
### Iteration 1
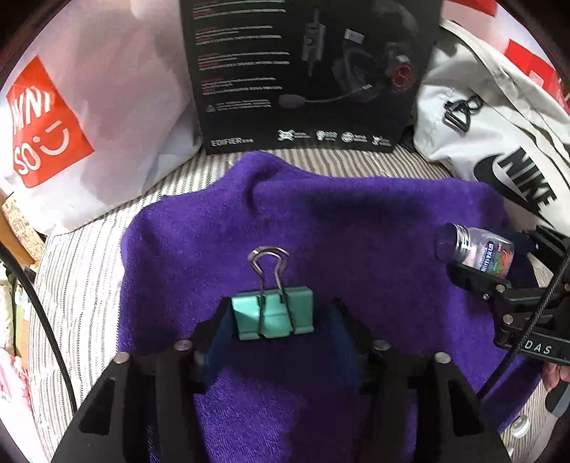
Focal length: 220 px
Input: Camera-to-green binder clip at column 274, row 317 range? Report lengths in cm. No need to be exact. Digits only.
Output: 11
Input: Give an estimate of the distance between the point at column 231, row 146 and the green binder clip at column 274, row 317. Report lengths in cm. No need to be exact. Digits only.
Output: 16
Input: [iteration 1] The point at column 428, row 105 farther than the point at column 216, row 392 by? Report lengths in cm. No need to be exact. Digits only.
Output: 6
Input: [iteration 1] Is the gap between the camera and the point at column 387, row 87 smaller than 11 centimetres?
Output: No

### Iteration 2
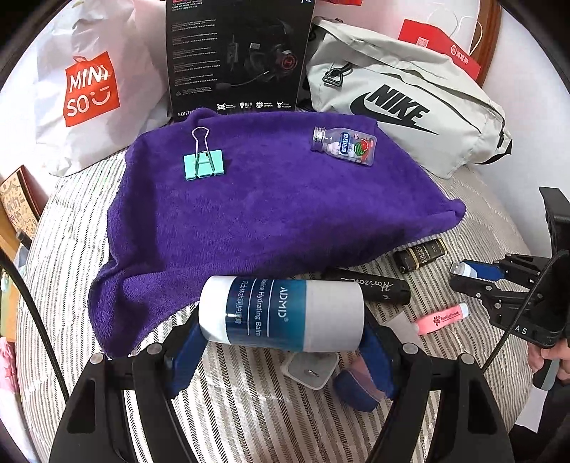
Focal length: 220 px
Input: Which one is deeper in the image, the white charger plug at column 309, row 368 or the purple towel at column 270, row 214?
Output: purple towel
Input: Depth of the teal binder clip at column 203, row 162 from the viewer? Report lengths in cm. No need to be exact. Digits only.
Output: 20
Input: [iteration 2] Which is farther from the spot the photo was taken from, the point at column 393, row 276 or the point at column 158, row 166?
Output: point at column 158, row 166
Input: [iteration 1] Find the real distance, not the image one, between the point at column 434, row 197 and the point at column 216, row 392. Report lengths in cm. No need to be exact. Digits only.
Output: 21
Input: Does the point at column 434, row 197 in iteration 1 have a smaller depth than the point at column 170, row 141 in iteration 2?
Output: Yes
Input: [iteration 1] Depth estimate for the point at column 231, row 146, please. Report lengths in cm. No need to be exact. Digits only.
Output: 19
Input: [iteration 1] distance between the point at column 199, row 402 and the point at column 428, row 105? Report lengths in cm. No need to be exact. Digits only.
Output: 32
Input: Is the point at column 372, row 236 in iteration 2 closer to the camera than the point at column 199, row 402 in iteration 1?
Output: No
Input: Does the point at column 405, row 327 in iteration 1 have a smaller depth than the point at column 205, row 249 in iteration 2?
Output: Yes
